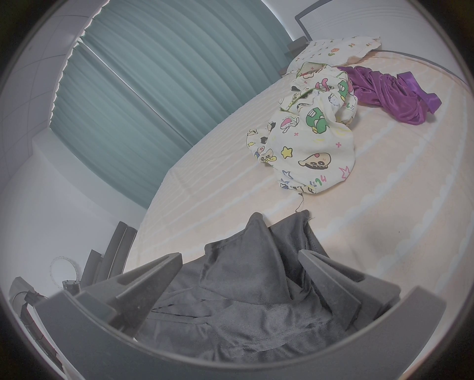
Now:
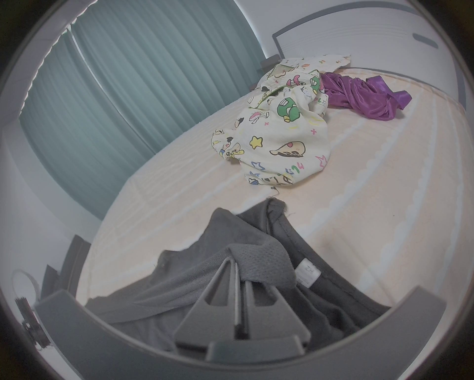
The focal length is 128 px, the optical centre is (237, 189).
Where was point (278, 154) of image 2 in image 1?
[305, 165]
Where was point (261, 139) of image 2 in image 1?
[291, 149]
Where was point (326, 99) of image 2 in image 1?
[355, 103]
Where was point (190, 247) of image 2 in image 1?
[233, 239]
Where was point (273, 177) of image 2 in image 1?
[300, 187]
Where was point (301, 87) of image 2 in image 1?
[329, 95]
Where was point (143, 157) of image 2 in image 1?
[180, 149]
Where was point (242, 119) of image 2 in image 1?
[274, 124]
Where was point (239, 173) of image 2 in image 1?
[272, 176]
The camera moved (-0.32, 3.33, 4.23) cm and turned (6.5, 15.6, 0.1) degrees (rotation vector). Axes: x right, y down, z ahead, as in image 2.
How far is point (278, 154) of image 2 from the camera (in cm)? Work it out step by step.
In image 1: (305, 165)
Lens distortion: too large to triangulate
Depth by eye ~ 16.9 cm
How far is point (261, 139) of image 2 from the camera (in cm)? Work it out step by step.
In image 1: (291, 149)
Lens distortion: small
Corrected for the turn = (291, 149) rotated by (-6.5, -15.6, -0.1) degrees = (252, 167)
Disparity in y = 167 - 139 = 28 px
Pixels from centre = 167 - 189 = -22 px
Depth = (focal length * move down - pixels from centre * move ahead) / disparity = (128 * 3.33 - (-22) * 4.23) / 28 = (426.24 - (-93.06)) / 28 = 519.3 / 28 = 18.5 cm
